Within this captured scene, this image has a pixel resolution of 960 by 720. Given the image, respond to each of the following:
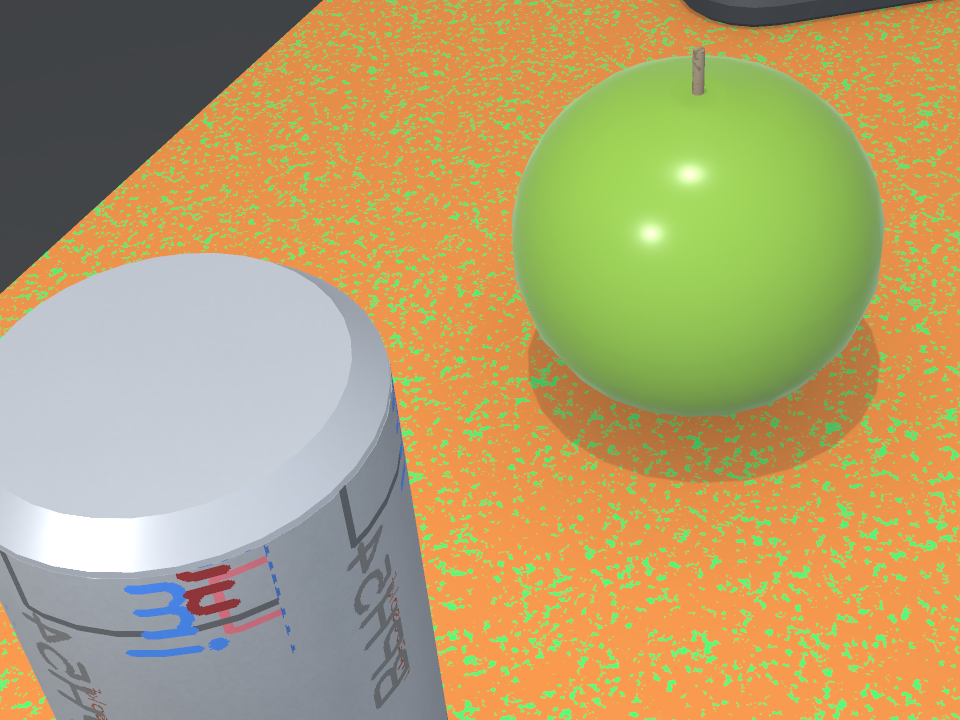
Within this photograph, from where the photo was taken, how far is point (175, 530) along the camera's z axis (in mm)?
158

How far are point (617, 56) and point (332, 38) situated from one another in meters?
0.10

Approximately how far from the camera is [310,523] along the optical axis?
0.537 feet

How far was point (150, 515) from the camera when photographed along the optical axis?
158mm

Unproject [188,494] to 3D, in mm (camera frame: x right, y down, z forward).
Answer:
(-31, 14, 160)

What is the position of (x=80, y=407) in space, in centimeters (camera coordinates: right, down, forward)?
(-4.6, 0.5, 17.1)

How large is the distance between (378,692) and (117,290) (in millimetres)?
60

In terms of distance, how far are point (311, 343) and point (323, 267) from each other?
0.23 meters

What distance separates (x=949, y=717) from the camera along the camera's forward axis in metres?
0.29

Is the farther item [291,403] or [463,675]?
[463,675]

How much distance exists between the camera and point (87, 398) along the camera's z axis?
0.17m

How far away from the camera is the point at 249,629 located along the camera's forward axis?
6.60 inches

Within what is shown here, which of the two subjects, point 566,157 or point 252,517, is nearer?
point 252,517

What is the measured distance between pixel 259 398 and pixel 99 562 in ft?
0.08

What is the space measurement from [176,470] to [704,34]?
0.35 m

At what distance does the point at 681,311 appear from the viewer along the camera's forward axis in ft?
0.99

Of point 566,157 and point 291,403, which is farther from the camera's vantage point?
point 566,157

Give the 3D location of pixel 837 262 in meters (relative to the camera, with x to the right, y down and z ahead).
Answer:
(0.073, -0.020, 0.307)

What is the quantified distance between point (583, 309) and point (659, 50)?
0.600 feet

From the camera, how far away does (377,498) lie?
174 mm

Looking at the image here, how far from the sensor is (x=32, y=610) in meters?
0.17
